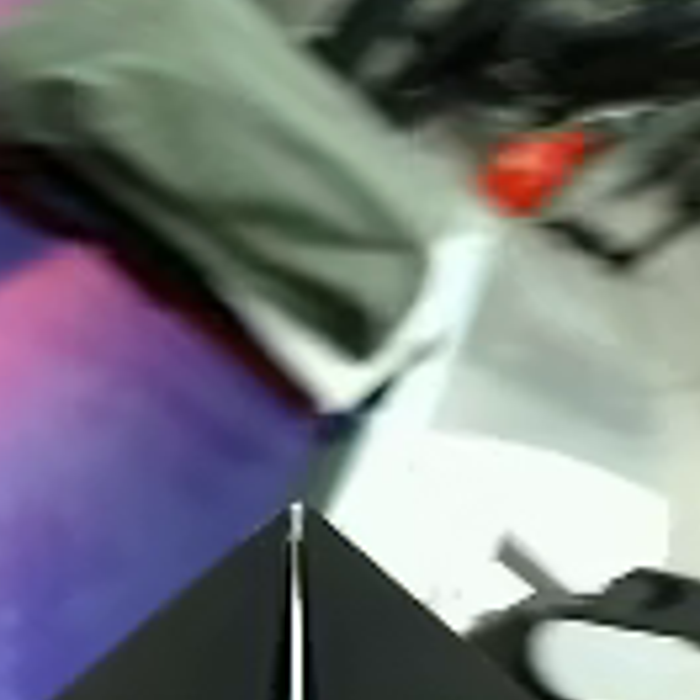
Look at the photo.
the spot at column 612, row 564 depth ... 1.052 m
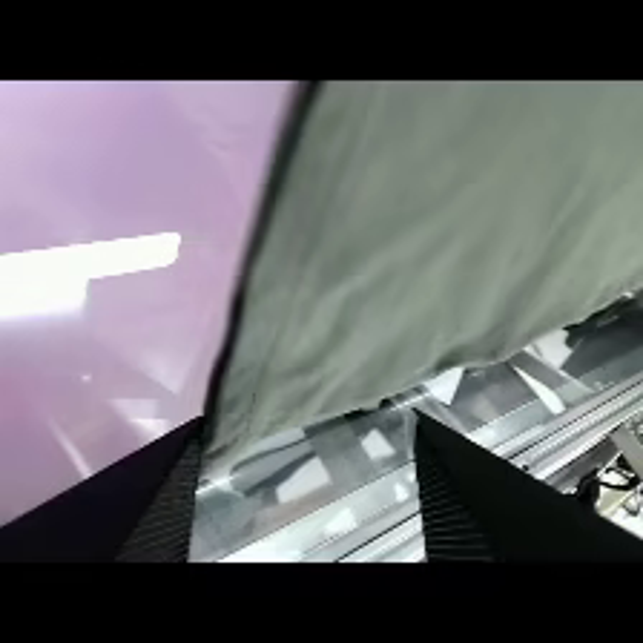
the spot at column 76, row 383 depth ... 0.202 m
